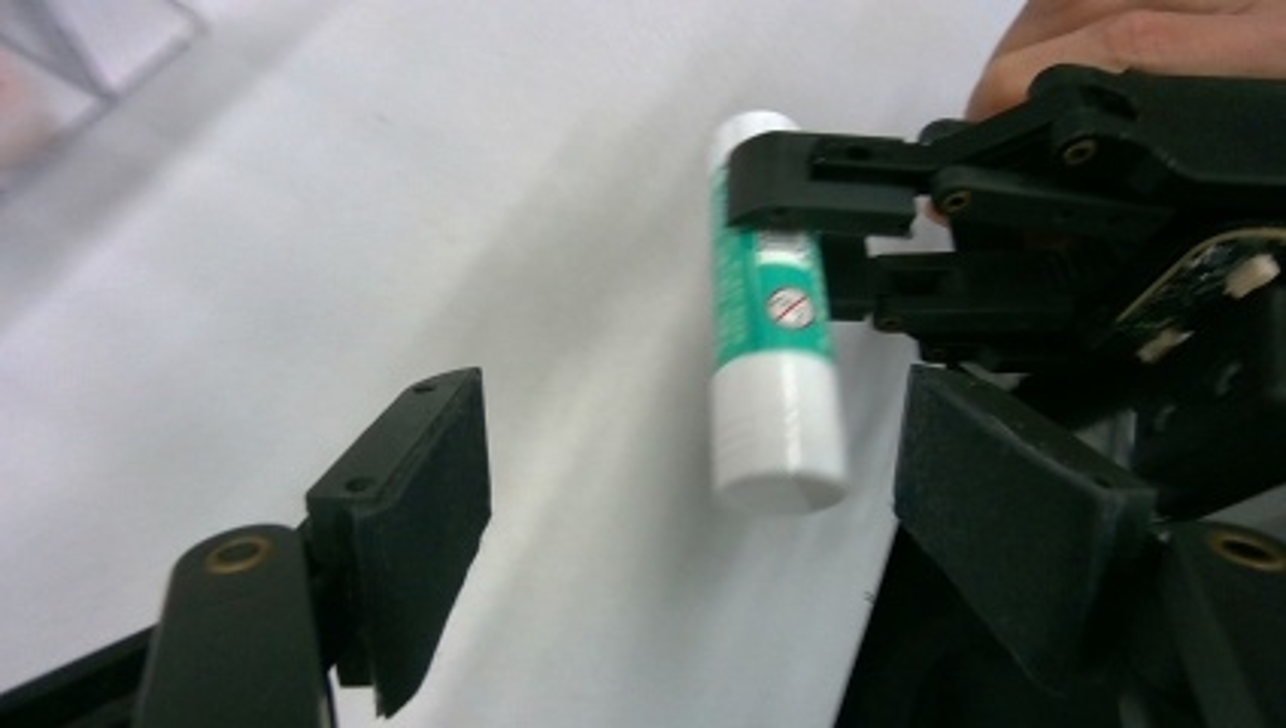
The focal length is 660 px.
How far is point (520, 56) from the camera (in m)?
0.248
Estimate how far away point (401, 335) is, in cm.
20.2
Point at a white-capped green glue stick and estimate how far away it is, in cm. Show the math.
Pixel: (774, 389)
Edges: (718, 313), (827, 311)
Size in pixels = √((827 - 718)² + (313 - 311)²) = 109 px
Real size ≈ 2.4 cm
Depth = focal length × real size / size in pixels = 660 × 2.4 / 109 = 14.5 cm
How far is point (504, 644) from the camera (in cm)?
18.4
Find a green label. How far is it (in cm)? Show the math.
Pixel: (768, 283)
Edges: (718, 270), (821, 267)
Size in pixels = √((821 - 718)² + (270 - 267)²) = 103 px
Real size ≈ 2.3 cm
Depth = focal length × real size / size in pixels = 660 × 2.3 / 103 = 14.7 cm
